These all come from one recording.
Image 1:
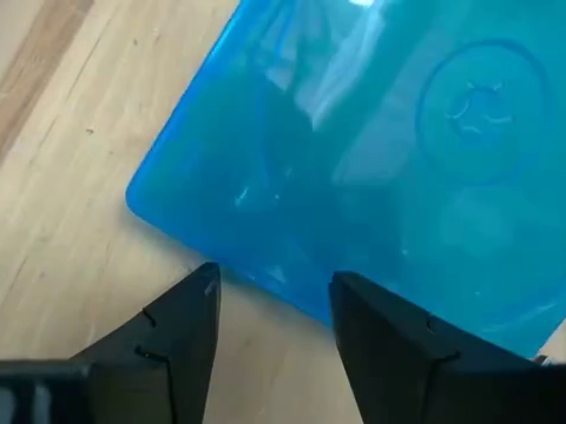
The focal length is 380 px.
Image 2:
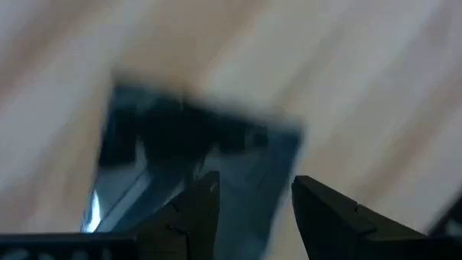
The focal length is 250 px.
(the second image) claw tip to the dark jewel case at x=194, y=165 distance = 0.064 m
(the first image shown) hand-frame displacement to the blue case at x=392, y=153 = 0.033 m right / 0.035 m up / 0.013 m forward
